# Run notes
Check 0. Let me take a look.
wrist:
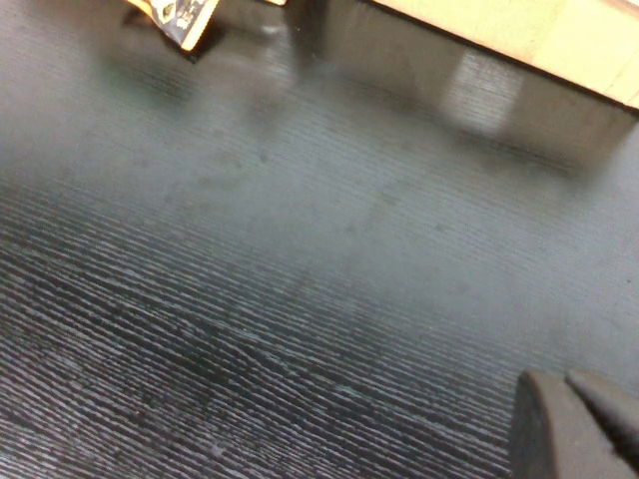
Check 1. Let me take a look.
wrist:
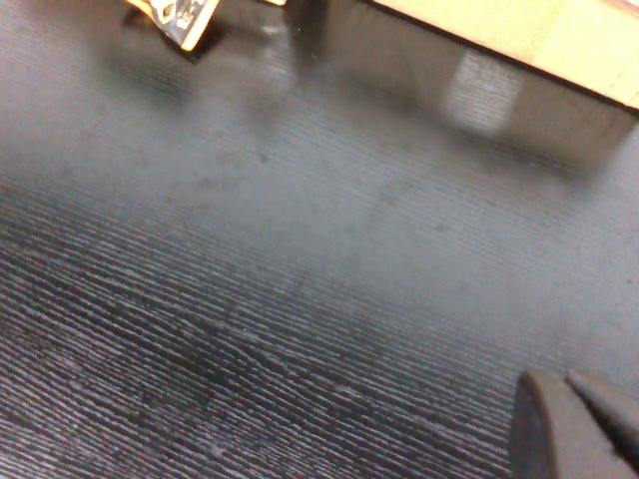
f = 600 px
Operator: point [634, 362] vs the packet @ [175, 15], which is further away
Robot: The packet @ [175, 15].
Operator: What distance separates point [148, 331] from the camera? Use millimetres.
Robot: Around 407 mm.
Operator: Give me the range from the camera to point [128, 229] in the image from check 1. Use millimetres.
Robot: Around 430 mm.
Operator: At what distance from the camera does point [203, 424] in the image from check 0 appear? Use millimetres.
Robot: Around 388 mm.
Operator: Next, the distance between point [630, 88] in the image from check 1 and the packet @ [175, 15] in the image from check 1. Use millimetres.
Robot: Around 355 mm.
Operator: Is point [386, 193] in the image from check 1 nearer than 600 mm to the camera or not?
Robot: Yes.
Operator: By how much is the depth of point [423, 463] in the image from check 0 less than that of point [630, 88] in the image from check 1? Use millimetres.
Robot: 81 mm.
